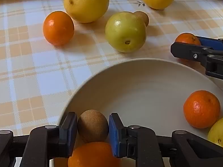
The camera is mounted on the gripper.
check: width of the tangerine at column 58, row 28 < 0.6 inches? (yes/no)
No.
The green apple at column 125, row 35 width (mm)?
Approx. 46 millimeters.
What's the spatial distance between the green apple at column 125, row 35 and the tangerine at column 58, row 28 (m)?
Approx. 0.073 meters.
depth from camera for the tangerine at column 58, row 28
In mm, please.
Approx. 226 millimeters.
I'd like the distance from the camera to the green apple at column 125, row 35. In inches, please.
Approx. 8.9 inches.
